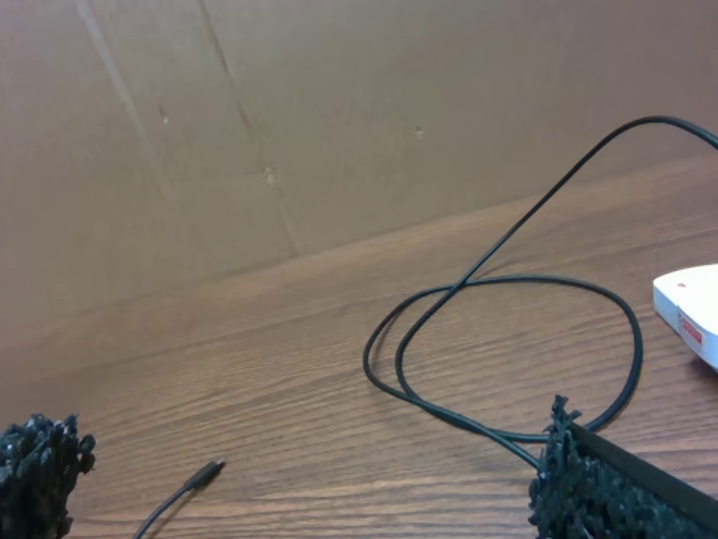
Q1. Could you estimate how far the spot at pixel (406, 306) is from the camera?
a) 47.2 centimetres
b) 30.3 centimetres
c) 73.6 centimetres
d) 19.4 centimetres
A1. a

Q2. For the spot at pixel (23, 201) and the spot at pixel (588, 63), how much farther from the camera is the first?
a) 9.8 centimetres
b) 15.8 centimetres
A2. a

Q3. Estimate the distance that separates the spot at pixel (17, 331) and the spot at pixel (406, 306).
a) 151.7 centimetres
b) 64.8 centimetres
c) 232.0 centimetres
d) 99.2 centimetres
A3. b

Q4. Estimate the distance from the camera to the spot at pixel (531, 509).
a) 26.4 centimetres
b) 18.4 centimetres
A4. a

